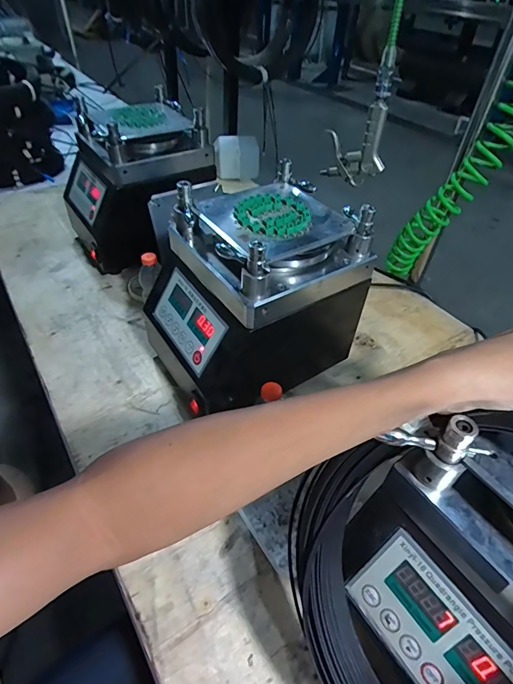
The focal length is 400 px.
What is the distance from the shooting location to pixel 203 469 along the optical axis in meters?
0.26

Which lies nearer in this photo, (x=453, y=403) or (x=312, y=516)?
(x=453, y=403)

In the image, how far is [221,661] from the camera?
16.45 inches

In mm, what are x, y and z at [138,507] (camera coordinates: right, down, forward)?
(-75, 105, 253)

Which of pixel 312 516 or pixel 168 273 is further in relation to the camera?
pixel 168 273

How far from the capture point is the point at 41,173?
1236 millimetres

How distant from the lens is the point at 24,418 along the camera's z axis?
1.60 meters

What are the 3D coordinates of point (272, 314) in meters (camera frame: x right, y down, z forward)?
(0.020, -0.034, 0.492)

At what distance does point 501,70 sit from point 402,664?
0.78 meters

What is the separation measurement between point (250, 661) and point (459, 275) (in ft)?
7.59

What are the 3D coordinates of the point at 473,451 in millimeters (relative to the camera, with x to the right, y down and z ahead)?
(160, 81, 294)

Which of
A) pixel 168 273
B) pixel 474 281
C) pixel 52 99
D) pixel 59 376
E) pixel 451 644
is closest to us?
pixel 451 644

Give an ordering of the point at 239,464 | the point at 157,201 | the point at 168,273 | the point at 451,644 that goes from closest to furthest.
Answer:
the point at 239,464 → the point at 451,644 → the point at 168,273 → the point at 157,201

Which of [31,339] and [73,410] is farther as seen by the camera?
[31,339]

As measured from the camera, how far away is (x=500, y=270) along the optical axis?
227.4 centimetres

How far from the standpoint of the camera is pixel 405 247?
838 millimetres

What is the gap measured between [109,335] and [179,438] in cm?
54.5

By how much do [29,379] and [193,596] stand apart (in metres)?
1.55

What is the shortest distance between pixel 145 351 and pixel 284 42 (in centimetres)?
103.8

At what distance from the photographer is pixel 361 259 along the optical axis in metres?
0.54

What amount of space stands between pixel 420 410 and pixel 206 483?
15.0 cm

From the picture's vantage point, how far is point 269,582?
470 millimetres

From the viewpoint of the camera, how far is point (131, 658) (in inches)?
20.35
